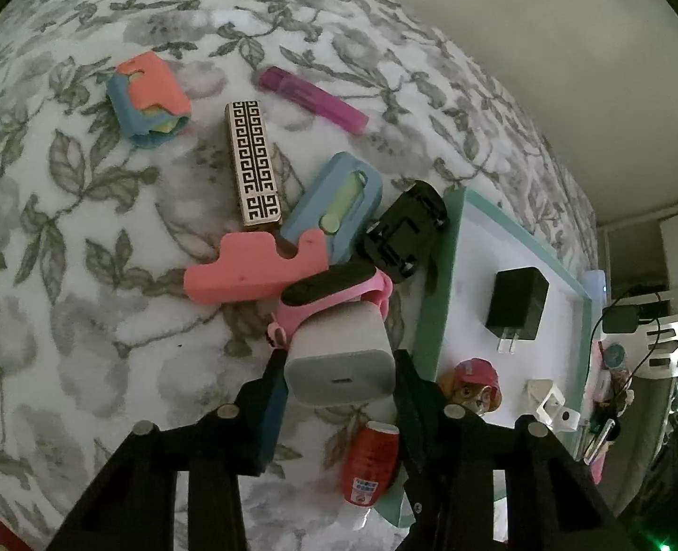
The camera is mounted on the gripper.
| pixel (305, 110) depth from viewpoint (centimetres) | 17.2 |
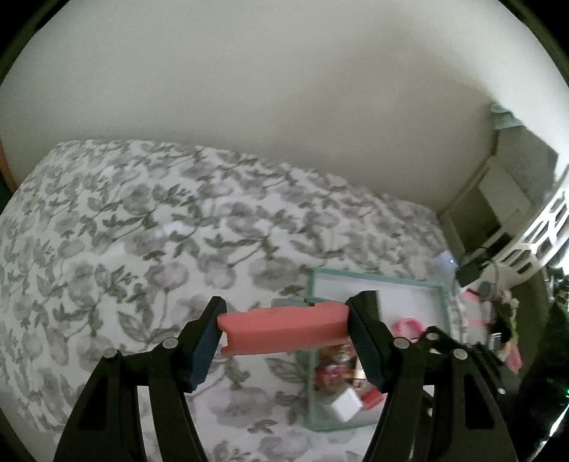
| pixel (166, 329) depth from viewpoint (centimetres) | 23.7 |
